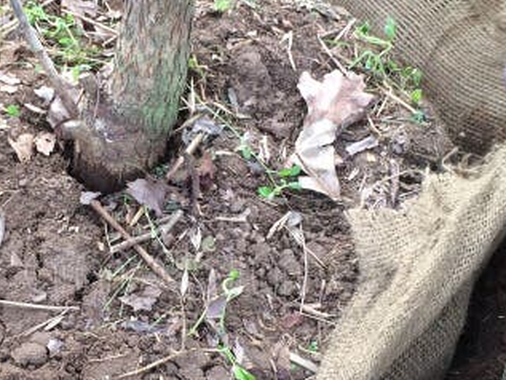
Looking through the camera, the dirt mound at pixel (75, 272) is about ninety-eight centimetres away.
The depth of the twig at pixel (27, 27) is ninety-three centimetres.
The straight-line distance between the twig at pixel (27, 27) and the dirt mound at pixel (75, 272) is seventeen centimetres.
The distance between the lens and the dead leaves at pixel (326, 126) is one hundred four centimetres.
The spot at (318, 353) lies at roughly ninety-nine centimetres from the camera.
